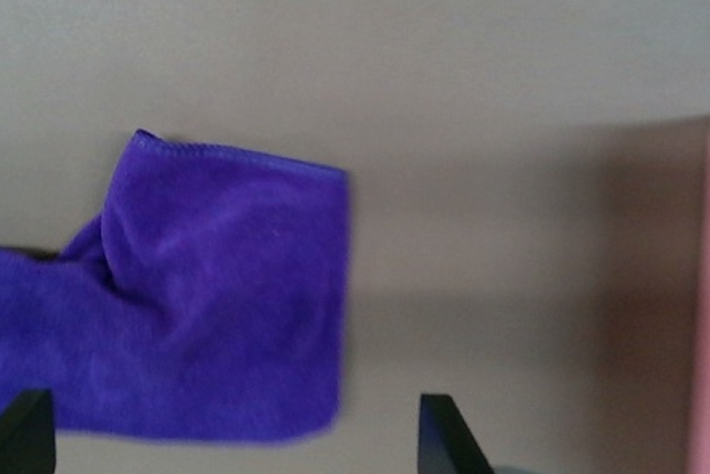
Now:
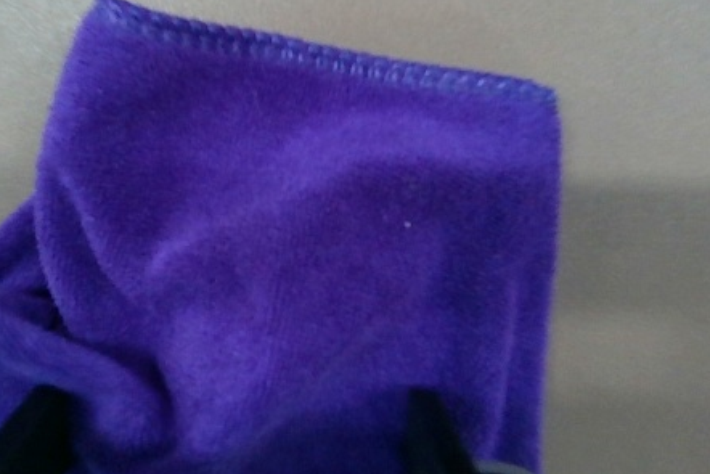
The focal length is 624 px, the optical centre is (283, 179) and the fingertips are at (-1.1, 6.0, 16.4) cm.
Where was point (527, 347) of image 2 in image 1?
[333, 289]
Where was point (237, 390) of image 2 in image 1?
[198, 308]
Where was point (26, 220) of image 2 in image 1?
[96, 227]
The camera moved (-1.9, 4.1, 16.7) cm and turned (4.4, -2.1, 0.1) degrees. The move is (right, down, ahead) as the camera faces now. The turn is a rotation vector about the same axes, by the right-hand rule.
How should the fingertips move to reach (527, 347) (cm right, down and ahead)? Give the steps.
Match in image 1: (333, 289)
Lens distortion: small
With the camera's turn undone = (333, 289) rotated by (-4.4, 2.1, -0.1) degrees = (357, 340)
Parallax in x = 357 - 527 = -170 px
Pixels from centre = 357 - 283 = 74 px
Depth = (focal length · move right - pixels from centre · move ahead) / parallax = (624 · (-1.9) - 74 · 16.7) / (-170) = (-1185.6 - 1235.8) / (-170) = -2421.4 / (-170) = 14.2 cm
Right of the camera = (x - centre x) · depth / focal length = (527 - 283) · 14.2 / 624 = 5.6 cm
Down from the camera = (y - centre y) · depth / focal length = (347 - 179) · 14.2 / 624 = 3.8 cm
From the fingertips = (right, down, depth) - fingertips = (5.6, 3.8, 14.2) - (-1.1, 6.0, 16.4) = (6.7, -2.2, -2.2) cm
Would the fingertips close on that exact spot? no
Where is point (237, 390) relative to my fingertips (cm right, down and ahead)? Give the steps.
Match in image 1: (198, 308)
Lens distortion: small
With the camera's turn undone = (198, 308) rotated by (-4.4, 2.1, -0.1) degrees = (220, 358)
Parallax in y = 358 - 390 = -32 px
Pixels from centre = 358 - 179 = 179 px
Depth = (focal length · move down - pixels from centre · move ahead) / parallax = (624 · 4.1 - 179 · 16.7) / (-32) = (2558.4 - 2989.3) / (-32) = -430.9 / (-32) = 13.5 cm
Right of the camera = (x - centre x) · depth / focal length = (237 - 283) · 13.5 / 624 = -1.0 cm
Down from the camera = (y - centre y) · depth / focal length = (390 - 179) · 13.5 / 624 = 4.6 cm
From the fingertips = (right, down, depth) - fingertips = (-1.0, 4.6, 13.5) - (-1.1, 6.0, 16.4) = (0.1, -1.4, -2.9) cm
Would the fingertips close on that exact spot? maybe
